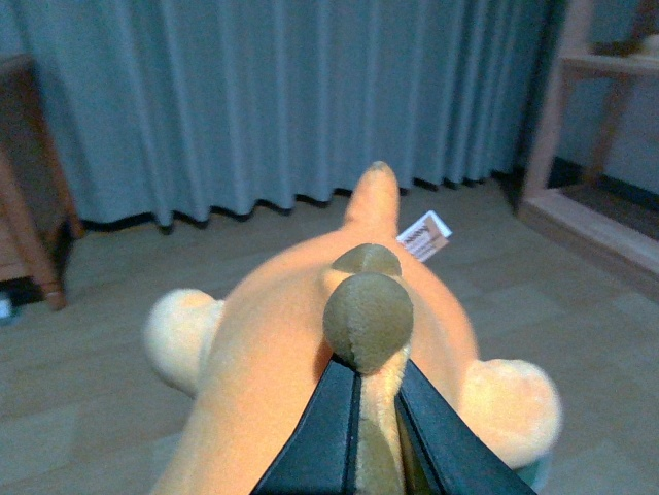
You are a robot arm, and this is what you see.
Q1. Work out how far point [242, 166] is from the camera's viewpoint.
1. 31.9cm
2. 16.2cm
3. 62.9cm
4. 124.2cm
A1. 4

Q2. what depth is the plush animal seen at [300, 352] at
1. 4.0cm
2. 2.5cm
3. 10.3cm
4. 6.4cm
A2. 3

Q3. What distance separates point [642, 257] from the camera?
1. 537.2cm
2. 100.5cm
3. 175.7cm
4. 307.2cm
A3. 2

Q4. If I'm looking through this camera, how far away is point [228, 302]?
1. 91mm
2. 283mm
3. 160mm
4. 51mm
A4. 3

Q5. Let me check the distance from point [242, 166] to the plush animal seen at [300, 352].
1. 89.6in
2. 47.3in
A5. 2

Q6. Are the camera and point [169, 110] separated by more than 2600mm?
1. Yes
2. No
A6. 2

